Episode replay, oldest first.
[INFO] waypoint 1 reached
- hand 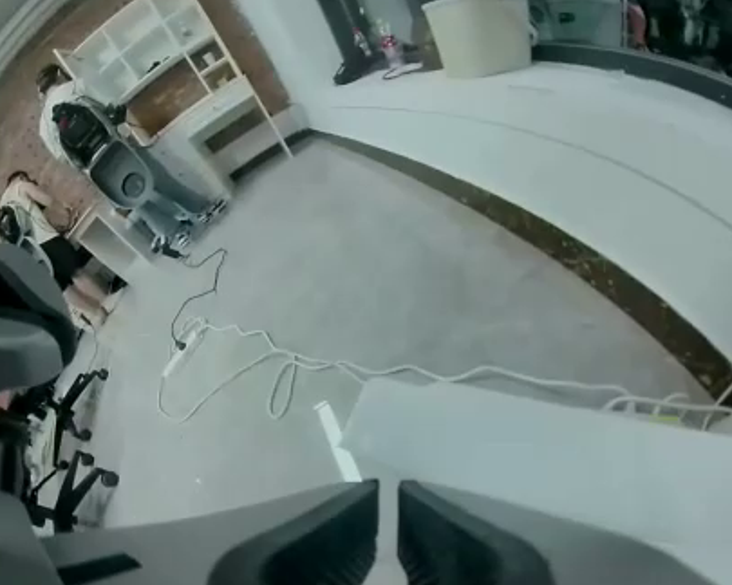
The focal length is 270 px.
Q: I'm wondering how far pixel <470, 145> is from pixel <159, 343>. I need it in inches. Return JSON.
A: {"value_in": 56.7}
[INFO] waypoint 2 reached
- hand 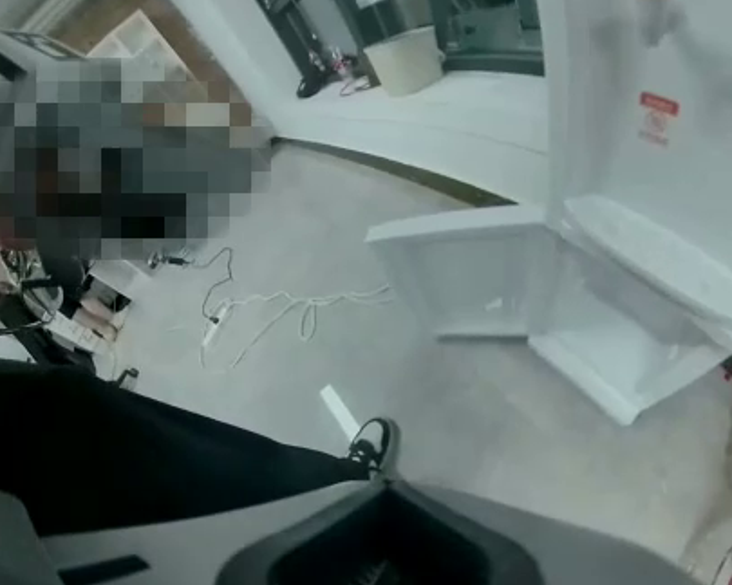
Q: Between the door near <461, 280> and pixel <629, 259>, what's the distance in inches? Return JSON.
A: {"value_in": 12.0}
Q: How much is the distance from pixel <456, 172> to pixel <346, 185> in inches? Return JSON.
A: {"value_in": 28.8}
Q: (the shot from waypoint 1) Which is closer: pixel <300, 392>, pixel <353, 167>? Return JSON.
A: {"value": "pixel <300, 392>"}
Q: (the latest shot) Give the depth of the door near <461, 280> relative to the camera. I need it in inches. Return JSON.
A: {"value_in": 19.6}
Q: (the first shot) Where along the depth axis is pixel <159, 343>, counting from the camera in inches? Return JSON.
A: {"value_in": 43.5}
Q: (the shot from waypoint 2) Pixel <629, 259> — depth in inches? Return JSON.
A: {"value_in": 8.2}
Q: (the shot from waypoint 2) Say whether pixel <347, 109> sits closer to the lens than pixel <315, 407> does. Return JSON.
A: {"value": false}
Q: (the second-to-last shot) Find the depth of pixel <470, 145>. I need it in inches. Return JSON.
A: {"value_in": 26.4}
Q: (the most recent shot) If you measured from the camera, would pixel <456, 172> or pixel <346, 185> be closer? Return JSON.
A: {"value": "pixel <456, 172>"}
